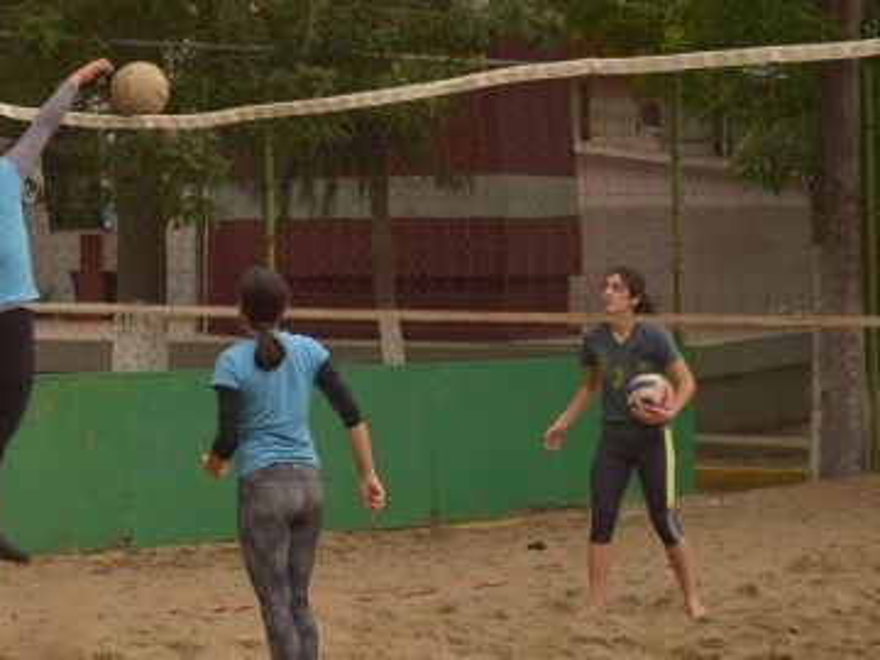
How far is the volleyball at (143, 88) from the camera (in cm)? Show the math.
Endpoints: (110, 88), (170, 88)
Real size ≈ 27.1 cm
Size in the image = 170 − 110 = 60 px
Focal length ≈ 2110 px
Depth = focal length × real size / size in the image = 2110 × 27.1 / 60 = 953.0 cm
